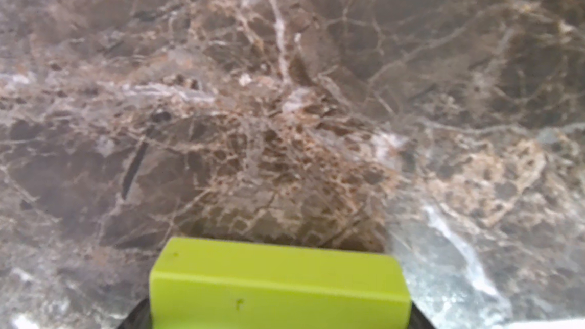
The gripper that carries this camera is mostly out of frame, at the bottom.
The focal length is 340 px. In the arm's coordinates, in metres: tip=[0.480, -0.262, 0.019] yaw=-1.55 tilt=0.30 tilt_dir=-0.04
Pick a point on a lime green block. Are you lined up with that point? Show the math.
Lime green block: pixel (276, 325)
Where the gripper would land: (277, 317)
Gap right in the picture ≈ -0.001 m
Gap up in the picture ≈ 0.009 m, after correcting for the viewing angle (in raw pixels, the point is below the landing spot)
Picture right, in the arm's axes = (cos(yaw), sin(yaw)) = (cos(-1.55), sin(-1.55)) = (0.021, -1.000)
Picture up, in the arm's axes = (-sin(yaw), cos(yaw)) = (1.000, 0.021)
Move = gap right × picture right + gap up × picture up = -0.001 × (0.021, -1.000) + 0.009 × (1.000, 0.021) = (0.009, 0.001) m
Goal = tip + move = (0.480, -0.262) + (0.009, 0.001) = (0.489, -0.261) m
Length of the move = √(0.009² + 0.001²) = 0.009 m
Lined up (within 0.02 m)? 0.009 < 0.02, so yes
